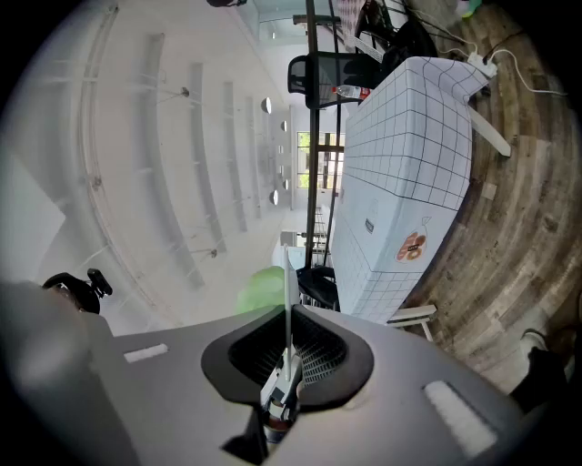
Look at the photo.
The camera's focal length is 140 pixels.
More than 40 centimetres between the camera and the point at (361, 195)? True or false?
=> true
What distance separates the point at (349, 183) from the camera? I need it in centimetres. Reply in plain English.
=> Relative to the camera, the point at (349, 183) sits at a depth of 84.1 centimetres.
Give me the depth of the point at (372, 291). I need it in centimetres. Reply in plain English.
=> The distance from the camera to the point at (372, 291) is 54.6 centimetres.
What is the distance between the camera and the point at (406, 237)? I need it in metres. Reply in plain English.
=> From the lens, the point at (406, 237) is about 0.397 metres away.
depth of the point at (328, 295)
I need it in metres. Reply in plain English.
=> The point at (328, 295) lies at roughly 1.378 metres from the camera.
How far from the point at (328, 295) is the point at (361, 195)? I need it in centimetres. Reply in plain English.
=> As the crow flies, the point at (361, 195) to the point at (328, 295) is 111.6 centimetres.
